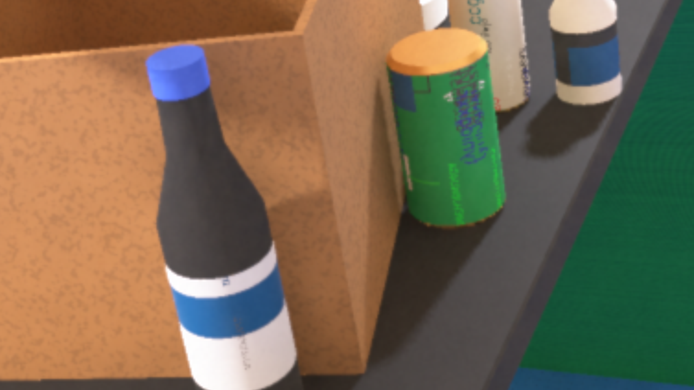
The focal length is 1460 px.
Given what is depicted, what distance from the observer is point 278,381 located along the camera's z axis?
2.663ft

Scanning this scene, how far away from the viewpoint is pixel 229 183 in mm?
759

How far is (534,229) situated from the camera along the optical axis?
0.988 m

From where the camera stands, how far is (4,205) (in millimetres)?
852

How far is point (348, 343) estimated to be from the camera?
86.4 cm

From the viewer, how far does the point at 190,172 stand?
29.62 inches

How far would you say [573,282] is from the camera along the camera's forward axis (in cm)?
200.9

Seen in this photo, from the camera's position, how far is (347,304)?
850 millimetres

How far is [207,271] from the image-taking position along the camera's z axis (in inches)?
30.19
